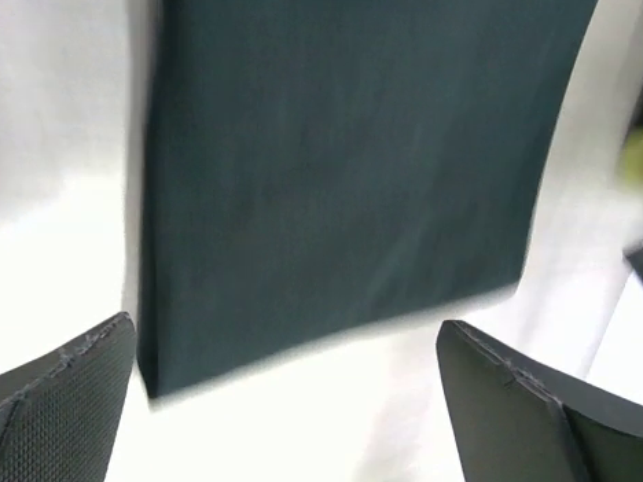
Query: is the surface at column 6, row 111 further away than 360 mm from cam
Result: nope
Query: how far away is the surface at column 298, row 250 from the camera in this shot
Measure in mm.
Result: 259 mm
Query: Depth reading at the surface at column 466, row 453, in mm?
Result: 124 mm
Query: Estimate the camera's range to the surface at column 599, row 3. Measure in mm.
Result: 379 mm
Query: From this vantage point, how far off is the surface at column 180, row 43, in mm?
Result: 183 mm
